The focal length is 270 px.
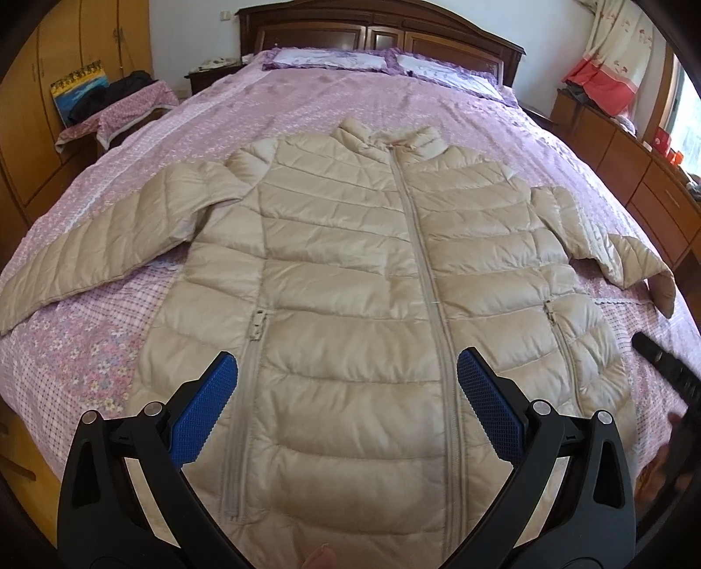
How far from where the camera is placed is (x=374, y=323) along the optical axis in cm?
18.0

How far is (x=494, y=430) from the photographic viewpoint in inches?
2.72

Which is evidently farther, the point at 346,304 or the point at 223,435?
the point at 346,304

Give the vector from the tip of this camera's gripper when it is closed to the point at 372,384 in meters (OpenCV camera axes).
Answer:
(0.015, 0.027, 0.019)

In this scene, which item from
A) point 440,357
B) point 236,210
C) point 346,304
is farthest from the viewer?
point 236,210

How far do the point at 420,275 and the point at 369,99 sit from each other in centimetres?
65.5

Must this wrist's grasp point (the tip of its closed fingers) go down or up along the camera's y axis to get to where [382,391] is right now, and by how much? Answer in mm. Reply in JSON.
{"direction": "down", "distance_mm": 30}

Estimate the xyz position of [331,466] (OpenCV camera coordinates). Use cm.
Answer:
(-0.9, 10.2, 12.0)

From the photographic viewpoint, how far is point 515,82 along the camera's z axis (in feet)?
4.374

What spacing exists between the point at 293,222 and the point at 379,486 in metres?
0.219

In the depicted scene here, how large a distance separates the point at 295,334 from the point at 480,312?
0.138m

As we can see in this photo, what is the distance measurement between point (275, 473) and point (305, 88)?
0.943 metres

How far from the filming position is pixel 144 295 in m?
0.190

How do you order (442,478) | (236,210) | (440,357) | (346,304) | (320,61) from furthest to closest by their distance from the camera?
(320,61) → (236,210) → (346,304) → (440,357) → (442,478)

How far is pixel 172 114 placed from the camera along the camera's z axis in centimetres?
55.6

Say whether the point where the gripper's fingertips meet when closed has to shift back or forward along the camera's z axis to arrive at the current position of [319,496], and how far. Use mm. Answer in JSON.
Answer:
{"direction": "back", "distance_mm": 21}

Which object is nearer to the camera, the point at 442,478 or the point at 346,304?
the point at 442,478

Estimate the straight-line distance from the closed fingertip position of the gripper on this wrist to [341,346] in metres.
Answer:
0.037

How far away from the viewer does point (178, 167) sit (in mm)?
263

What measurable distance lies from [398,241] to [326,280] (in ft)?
0.264

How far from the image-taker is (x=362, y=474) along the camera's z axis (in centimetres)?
11.6

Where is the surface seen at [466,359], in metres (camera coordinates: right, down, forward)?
(0.049, 0.033, 0.099)

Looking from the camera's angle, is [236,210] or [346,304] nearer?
[346,304]

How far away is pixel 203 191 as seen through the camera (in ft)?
0.788

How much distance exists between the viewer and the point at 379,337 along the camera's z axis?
0.171 meters

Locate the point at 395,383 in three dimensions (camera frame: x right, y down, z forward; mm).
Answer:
(29, 61, 150)

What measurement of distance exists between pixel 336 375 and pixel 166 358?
11.6 centimetres
